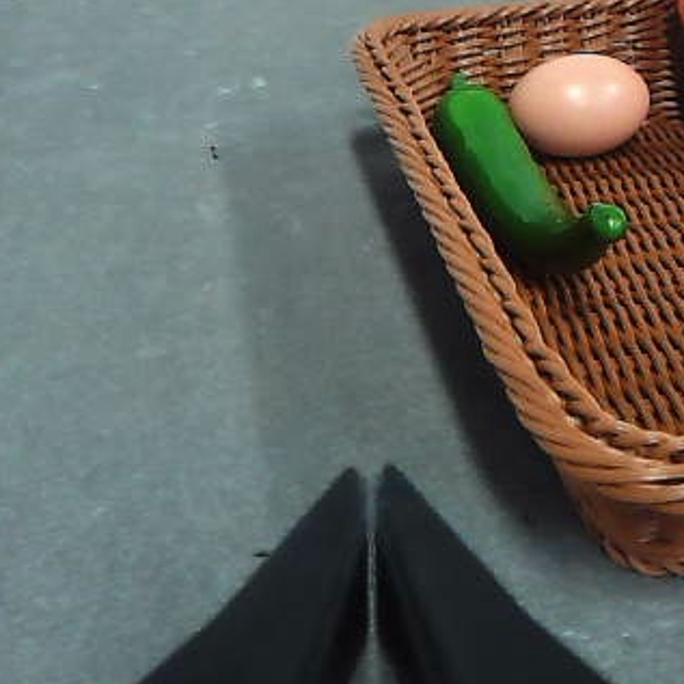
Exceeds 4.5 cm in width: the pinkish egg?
Yep.

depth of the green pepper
Around 34.4 cm.

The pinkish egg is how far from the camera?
Around 40.5 cm.

